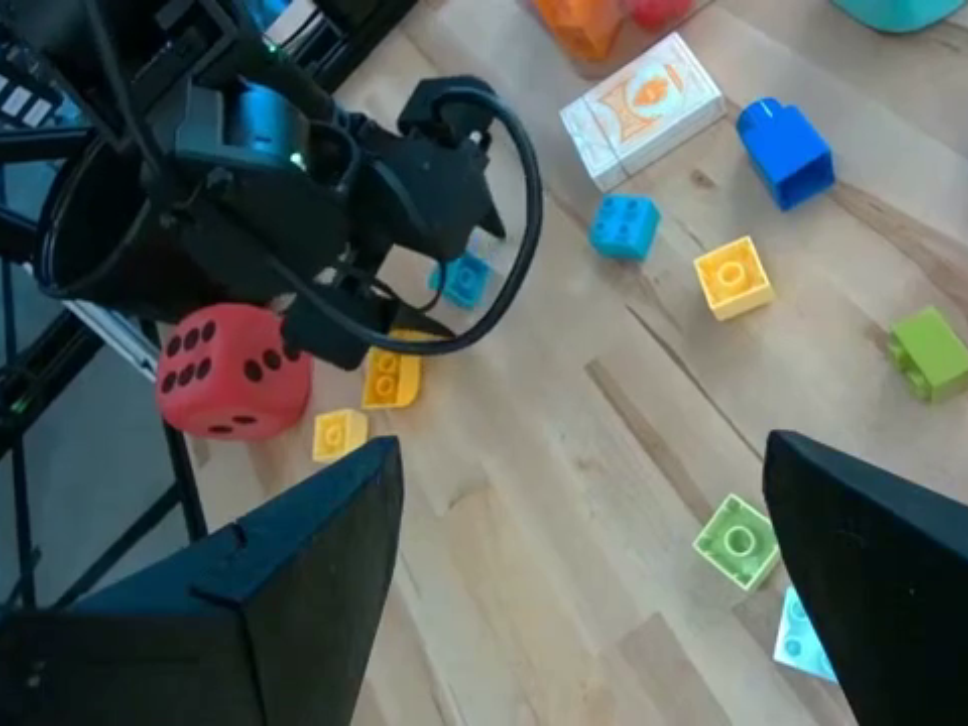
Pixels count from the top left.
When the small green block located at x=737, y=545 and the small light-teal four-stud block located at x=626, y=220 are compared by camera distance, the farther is the small light-teal four-stud block.
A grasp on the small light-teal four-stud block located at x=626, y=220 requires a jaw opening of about 3.8 centimeters.
